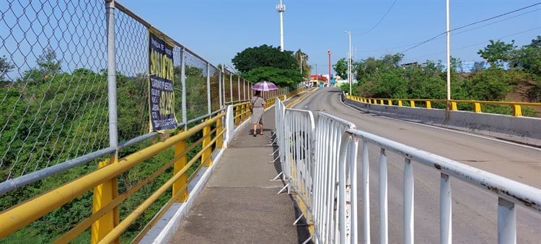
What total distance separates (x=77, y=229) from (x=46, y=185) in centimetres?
528

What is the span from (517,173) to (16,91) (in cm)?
814

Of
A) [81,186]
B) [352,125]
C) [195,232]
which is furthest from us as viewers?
[195,232]

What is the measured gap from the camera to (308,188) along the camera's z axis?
5.11 meters

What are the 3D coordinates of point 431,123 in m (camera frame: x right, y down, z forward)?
(7.53, 0.08, 19.91)

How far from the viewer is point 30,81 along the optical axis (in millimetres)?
2324

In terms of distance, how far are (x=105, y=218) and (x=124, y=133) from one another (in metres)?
0.94

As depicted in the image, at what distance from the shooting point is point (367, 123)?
21.0m

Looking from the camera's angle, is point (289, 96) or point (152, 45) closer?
point (152, 45)

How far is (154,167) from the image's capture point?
1329 centimetres

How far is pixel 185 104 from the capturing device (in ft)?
18.6

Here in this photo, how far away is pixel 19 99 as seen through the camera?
90.3 inches

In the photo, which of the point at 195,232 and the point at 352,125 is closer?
the point at 352,125

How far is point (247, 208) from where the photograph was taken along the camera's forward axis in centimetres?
609

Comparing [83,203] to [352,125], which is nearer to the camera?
[352,125]

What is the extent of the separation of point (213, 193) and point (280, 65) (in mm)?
71794

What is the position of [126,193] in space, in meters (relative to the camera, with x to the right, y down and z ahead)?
(-1.14, 0.56, 3.38)

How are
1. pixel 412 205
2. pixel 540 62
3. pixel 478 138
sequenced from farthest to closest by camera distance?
pixel 540 62
pixel 478 138
pixel 412 205

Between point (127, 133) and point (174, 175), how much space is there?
1.57 metres

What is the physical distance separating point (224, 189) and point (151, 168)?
6897mm

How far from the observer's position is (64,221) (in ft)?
38.3

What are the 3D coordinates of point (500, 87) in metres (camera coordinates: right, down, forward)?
(20.56, -3.06, 38.03)

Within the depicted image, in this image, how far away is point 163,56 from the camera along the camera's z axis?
15.0 ft
